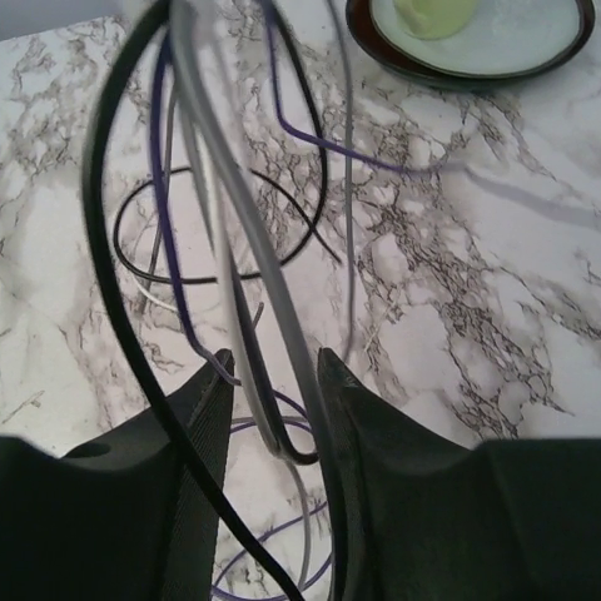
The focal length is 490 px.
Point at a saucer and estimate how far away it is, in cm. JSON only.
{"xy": [447, 65], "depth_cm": 39.2}
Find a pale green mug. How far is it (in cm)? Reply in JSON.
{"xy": [427, 19], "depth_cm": 38.8}
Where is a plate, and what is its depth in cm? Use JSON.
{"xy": [391, 56], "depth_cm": 39.6}
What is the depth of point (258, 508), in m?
0.261
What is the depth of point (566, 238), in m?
0.328
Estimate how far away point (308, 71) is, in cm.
43.4
